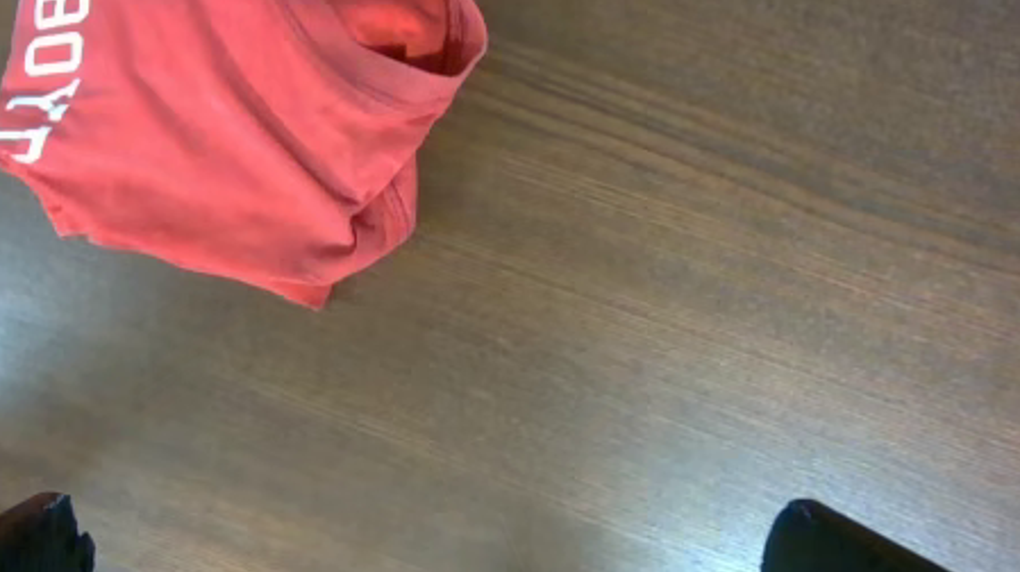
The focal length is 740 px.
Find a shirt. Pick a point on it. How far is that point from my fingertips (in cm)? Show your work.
Where the fingertips would meet: at (421, 537), depth ~ 9.5 cm
Shirt: at (223, 89), depth ~ 32.0 cm
Ahead = object depth - fingertip depth = 32.0 - 9.5 = 22.5 cm
Right of the fingertips ~ -8.6 cm
Down from the fingertips ~ -11.2 cm
Total distance = sqrt(ahead**2 + right**2 + down**2) = sqrt(22.5**2 + (-8.6)**2 + (-11.2)**2) = 26.6 cm
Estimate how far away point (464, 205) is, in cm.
37.1
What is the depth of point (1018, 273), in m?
0.343
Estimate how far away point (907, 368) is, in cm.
35.1
